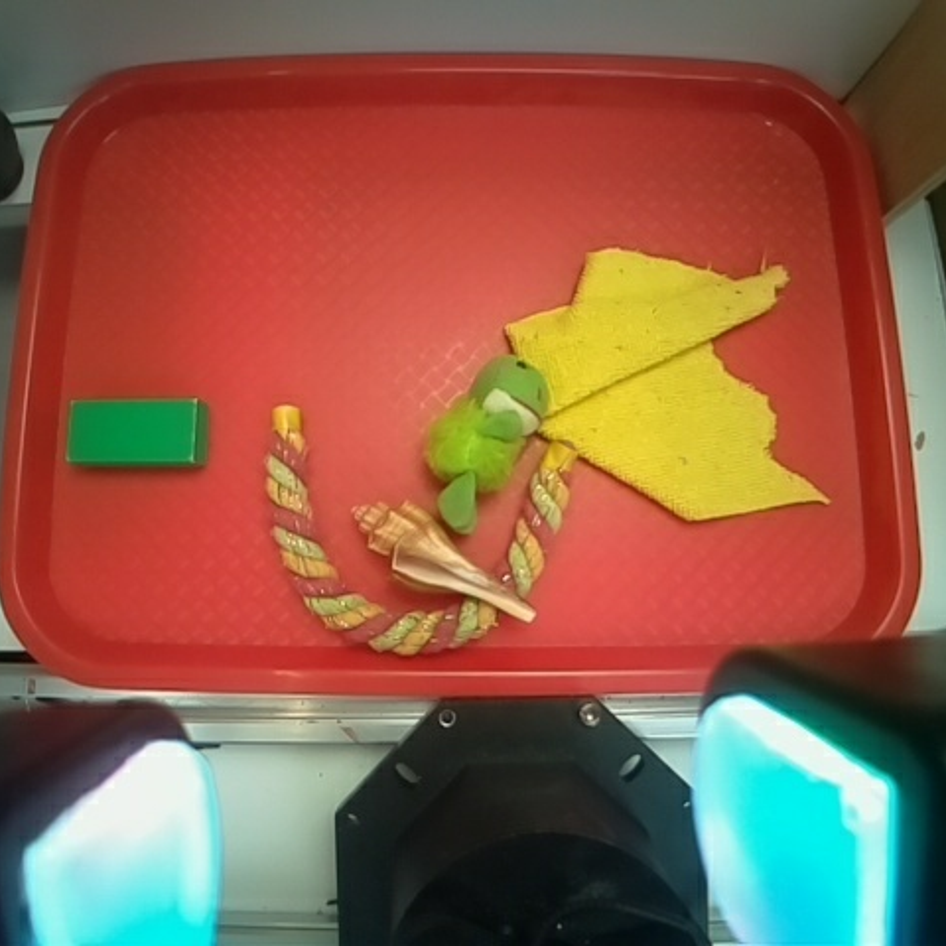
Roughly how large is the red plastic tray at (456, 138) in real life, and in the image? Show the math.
Physical size ~ 41.0 cm
Opposite edges: (12, 376), (901, 376)
Size in pixels = 901 - 12 = 889 px
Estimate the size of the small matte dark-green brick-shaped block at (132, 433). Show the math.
Physical size ~ 6.4 cm
Opposite edges: (67, 433), (207, 433)
Size in pixels = 207 - 67 = 140 px
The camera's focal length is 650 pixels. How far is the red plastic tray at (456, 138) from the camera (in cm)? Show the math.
Distance = focal length * physical size / size in pixels = 650 * 41.0 / 889 = 30.0 cm
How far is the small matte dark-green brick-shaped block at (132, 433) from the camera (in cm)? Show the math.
Distance = focal length * physical size / size in pixels = 650 * 6.4 / 140 = 29.7 cm
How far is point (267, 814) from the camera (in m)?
0.282
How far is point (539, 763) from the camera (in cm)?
25.9
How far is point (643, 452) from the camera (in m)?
0.291
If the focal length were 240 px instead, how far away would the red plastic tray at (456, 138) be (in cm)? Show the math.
Distance = focal length * physical size / size in pixels = 240 * 41.0 / 889 = 11.1 cm
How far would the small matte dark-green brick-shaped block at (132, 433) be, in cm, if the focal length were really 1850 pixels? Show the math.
Distance = focal length * physical size / size in pixels = 1850 * 6.4 / 140 = 84.6 cm
